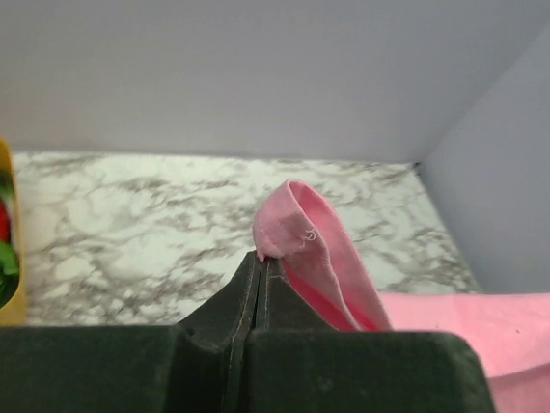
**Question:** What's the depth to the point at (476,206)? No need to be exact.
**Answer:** 930 mm.

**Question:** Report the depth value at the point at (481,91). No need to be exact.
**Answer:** 886 mm.

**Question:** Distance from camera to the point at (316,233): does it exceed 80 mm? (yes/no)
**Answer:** Yes.

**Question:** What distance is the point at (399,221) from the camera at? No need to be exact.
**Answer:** 920 mm.

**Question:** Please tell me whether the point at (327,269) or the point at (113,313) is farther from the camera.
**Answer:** The point at (113,313).

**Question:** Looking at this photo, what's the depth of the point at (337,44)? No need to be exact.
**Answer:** 682 mm.

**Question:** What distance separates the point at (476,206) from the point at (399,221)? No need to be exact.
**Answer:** 199 mm.

